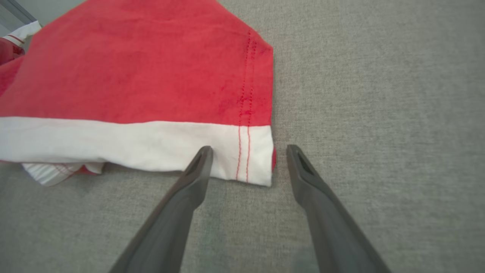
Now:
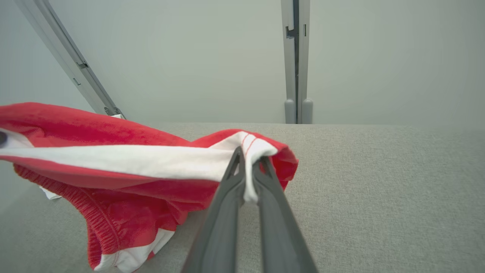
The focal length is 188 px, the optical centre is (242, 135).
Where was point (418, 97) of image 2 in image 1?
out of view
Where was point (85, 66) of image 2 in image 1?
out of view
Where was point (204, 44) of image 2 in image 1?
out of view
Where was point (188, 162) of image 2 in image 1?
moved
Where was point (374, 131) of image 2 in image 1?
out of view
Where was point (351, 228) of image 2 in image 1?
[409, 44]
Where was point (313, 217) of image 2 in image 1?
[337, 43]
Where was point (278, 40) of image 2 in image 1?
out of view
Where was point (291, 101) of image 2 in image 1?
out of view
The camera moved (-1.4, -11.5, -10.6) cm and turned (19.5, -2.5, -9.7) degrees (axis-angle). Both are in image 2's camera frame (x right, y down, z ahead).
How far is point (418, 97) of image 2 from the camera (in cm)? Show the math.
Match in image 1: out of view, so can't triangulate
Estimated depth ~ 60.4 cm
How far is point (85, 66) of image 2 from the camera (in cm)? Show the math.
Match in image 1: out of view, so can't triangulate
Estimated depth ~ 93.0 cm
